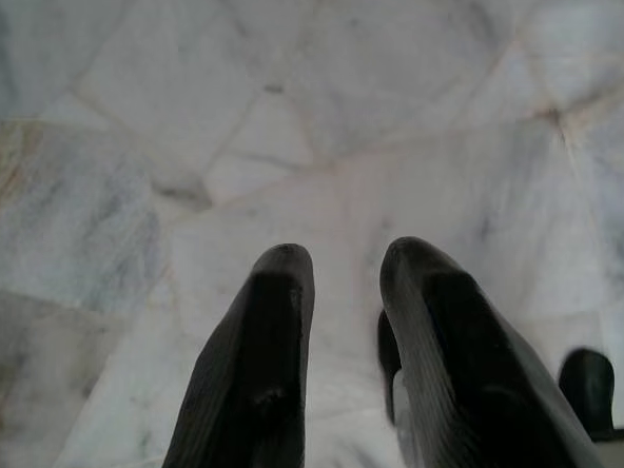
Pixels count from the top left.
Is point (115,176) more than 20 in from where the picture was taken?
Yes.
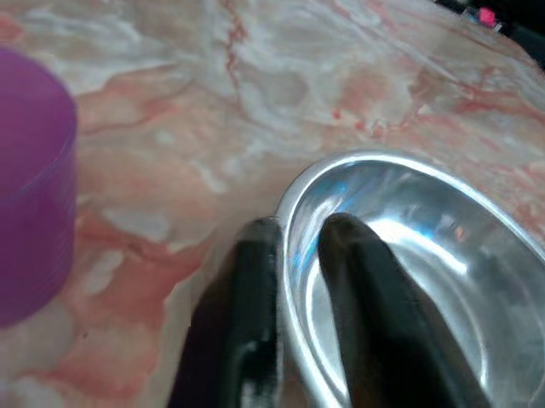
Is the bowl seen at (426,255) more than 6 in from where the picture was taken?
Yes.
